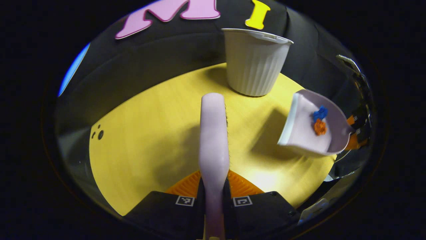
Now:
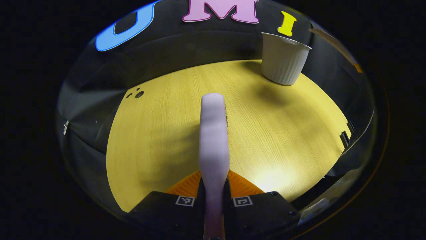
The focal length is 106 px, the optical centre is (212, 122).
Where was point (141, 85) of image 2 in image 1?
[101, 120]
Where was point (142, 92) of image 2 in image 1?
[102, 131]
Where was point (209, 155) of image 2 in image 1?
moved
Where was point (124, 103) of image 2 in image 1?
[93, 143]
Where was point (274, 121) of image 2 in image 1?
[248, 159]
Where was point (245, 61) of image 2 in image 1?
[207, 67]
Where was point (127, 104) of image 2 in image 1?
[96, 145]
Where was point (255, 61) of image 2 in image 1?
[220, 65]
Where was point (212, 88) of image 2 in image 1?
[166, 119]
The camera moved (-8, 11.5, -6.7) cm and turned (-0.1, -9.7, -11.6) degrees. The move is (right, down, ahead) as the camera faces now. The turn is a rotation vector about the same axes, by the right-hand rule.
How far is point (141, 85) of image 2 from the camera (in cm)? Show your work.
In image 1: (101, 120)
Lens distortion: too large to triangulate
Estimated depth ≈ 47.6 cm
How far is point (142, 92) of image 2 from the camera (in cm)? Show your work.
In image 1: (102, 131)
Lens distortion: too large to triangulate
Estimated depth ≈ 43.1 cm
